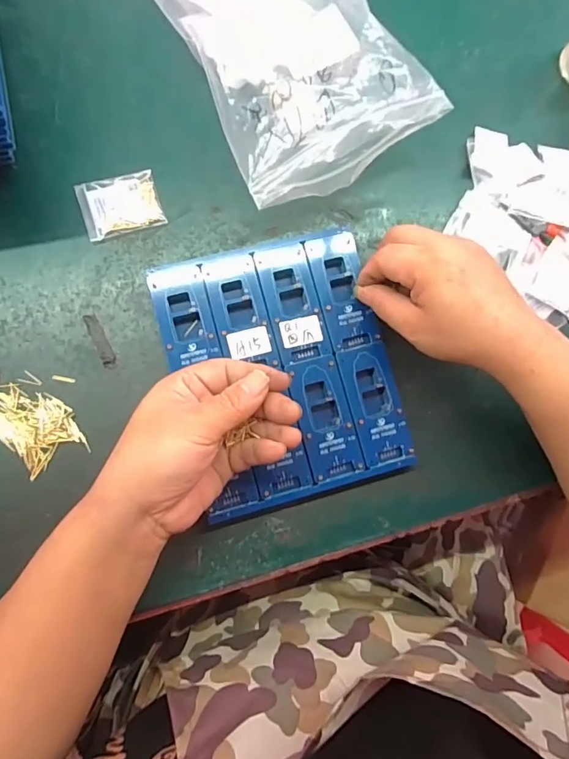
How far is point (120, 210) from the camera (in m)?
0.374
